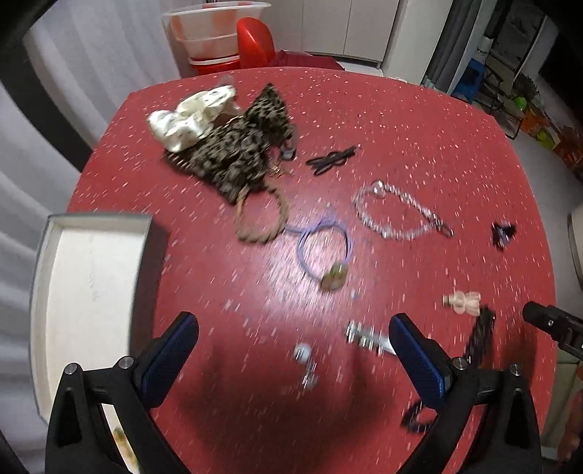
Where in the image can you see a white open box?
(86, 284)

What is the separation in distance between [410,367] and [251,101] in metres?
0.323

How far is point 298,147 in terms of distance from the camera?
0.754ft

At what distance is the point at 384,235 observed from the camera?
0.631 feet

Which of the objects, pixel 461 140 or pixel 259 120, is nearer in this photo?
pixel 259 120

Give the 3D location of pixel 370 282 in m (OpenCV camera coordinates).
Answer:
(0.065, 0.037, 0.178)

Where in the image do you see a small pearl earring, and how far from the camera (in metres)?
(303,353), 0.156 metres

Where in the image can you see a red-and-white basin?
[216, 32]

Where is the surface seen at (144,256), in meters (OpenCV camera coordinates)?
(-0.116, 0.014, 0.153)

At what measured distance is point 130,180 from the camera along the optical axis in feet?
0.720

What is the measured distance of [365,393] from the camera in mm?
145

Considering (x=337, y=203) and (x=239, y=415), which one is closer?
(x=239, y=415)

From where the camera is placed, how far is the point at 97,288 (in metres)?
0.169

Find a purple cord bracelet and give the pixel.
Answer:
[324,251]

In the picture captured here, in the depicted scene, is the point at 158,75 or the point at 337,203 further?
the point at 158,75

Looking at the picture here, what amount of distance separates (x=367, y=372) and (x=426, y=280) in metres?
0.096

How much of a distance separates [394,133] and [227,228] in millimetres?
225

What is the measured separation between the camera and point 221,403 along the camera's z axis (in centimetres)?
14.2

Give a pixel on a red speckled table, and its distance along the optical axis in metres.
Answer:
[402, 124], 0.250 metres

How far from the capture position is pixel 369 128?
0.801 ft

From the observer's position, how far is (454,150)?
0.786ft

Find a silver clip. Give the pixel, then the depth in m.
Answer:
(368, 338), 0.157 m

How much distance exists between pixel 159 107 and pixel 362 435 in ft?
1.573
